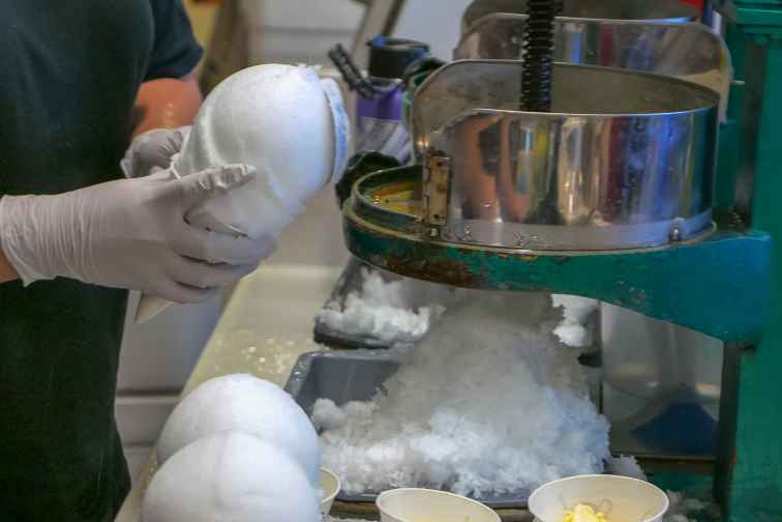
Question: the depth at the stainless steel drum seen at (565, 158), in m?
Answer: 1.317 m.

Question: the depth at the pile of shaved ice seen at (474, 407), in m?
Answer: 1.457 m.

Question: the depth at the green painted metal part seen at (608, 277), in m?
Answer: 1.358 m.

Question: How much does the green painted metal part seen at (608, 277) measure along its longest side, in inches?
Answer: Probably 12.9 in.

